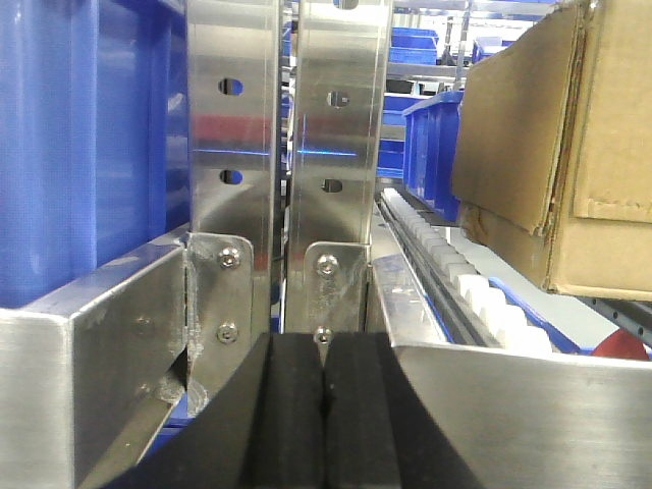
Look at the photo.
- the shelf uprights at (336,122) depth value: 27.4 centimetres
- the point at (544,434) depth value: 15.6 centimetres
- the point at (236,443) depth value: 7.2 centimetres
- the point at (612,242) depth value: 32.2 centimetres
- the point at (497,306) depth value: 40.2 centimetres
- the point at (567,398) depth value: 15.5 centimetres
